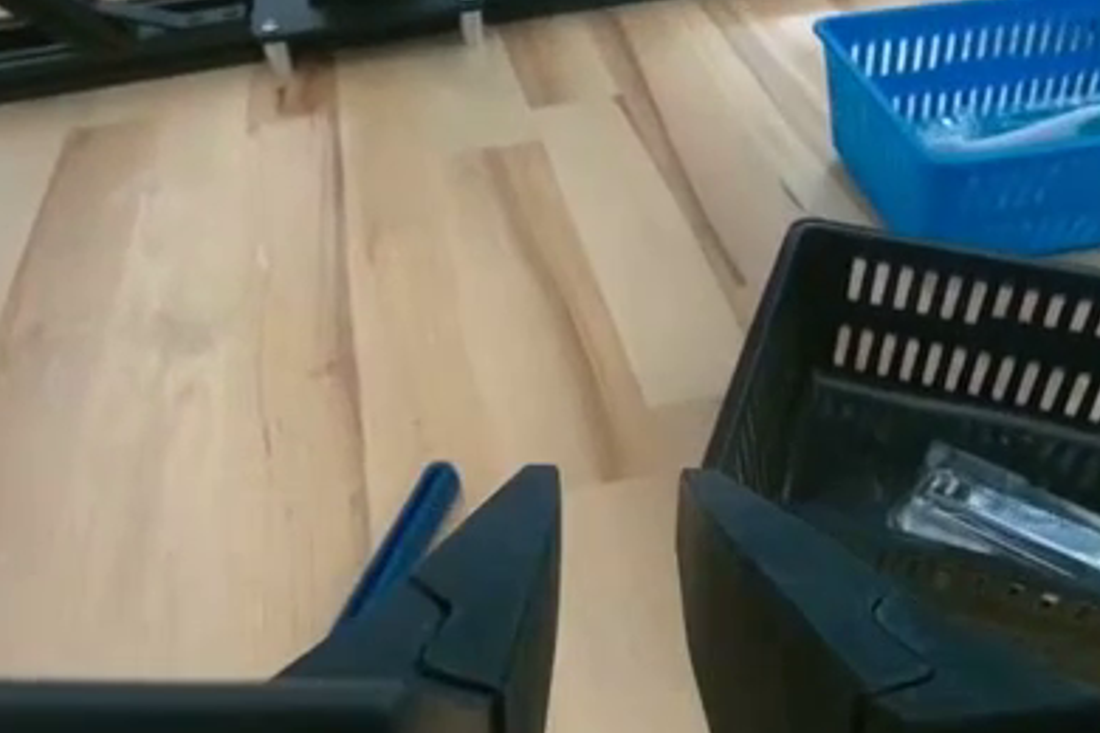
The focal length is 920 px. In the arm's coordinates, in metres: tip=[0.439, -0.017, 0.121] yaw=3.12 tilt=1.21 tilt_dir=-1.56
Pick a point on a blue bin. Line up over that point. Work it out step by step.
Blue bin: at (1016, 52)
Spot straight below the gripper: below the image
Error right in the image ≈ 0.188 m
Error up in the image ≈ 0.318 m
Image right, in the arm's axes = (cos(yaw), sin(yaw)) = (cos(3.12), sin(3.12)) = (-1.000, 0.022)
Image up, in the arm's axes = (-sin(yaw), cos(yaw)) = (-0.022, -1.000)
Move = error right × image right + error up × image up = 0.188 × (-1.000, 0.022) + 0.318 × (-0.022, -1.000) = (-0.195, -0.314) m
New position = tip + move = (0.439, -0.017) + (-0.195, -0.314) = (0.244, -0.331) m
Length of the move = √((-0.195)² + (-0.314)²) = 0.370 m
Lined up before moving (within 0.02 m)? 0.370 ≥ 0.02, so no
